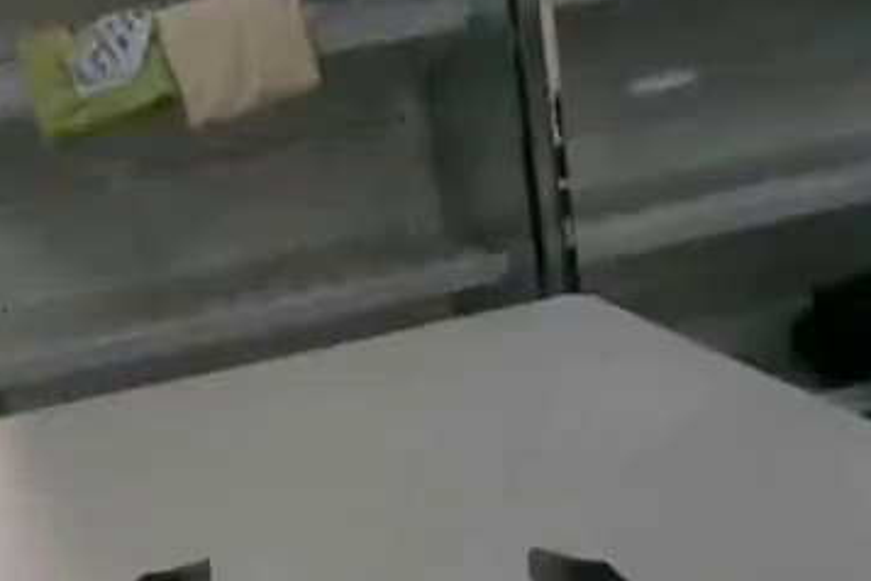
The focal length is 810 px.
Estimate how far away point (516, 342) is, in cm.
57.9
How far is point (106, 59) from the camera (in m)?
1.070
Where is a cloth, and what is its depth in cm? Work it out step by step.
Location: (235, 32)
Opposite edges: (175, 70), (306, 32)
Apparent size = √((306 - 175)² + (70 - 32)²) = 136 px
Physical size ≈ 18.3 cm
Depth = focal length · physical size / apparent size = 810 · 18.3 / 136 = 109.0 cm
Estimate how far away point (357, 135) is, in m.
1.486
